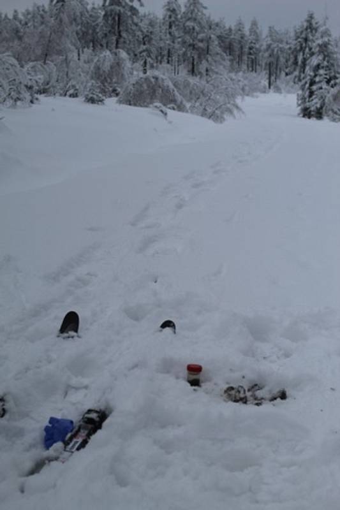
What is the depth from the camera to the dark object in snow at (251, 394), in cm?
249.2
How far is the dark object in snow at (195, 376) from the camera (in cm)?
258.6
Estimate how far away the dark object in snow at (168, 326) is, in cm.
309.2
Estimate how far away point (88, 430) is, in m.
2.209
